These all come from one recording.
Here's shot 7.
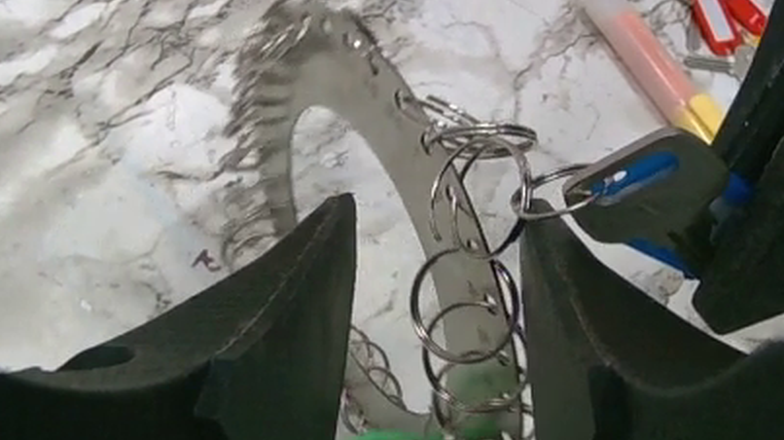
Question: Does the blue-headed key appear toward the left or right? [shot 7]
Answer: right

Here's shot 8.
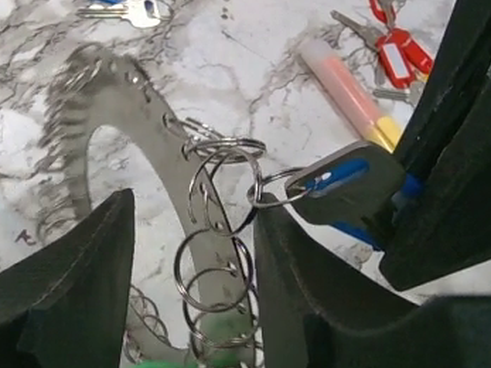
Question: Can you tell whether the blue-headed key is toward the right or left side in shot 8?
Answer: right

